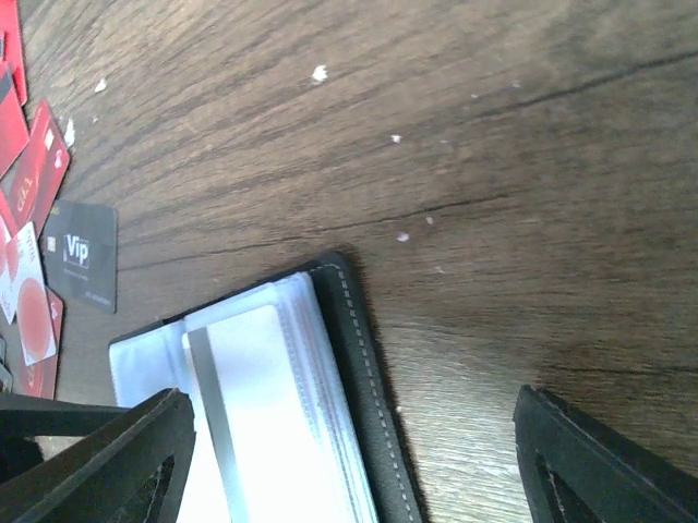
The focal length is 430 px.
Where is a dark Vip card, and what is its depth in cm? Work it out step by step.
Position in the image: (79, 242)
Edge pixels: (78, 298), (79, 204)
Apparent size = √((79 - 78)² + (298 - 204)²) = 94 px
Physical size ≈ 5.2 cm
Depth = focal length · physical size / apparent size = 430 · 5.2 / 94 = 23.8 cm
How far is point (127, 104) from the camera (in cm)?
19.6
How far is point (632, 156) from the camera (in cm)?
8.6
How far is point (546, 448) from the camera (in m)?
0.086
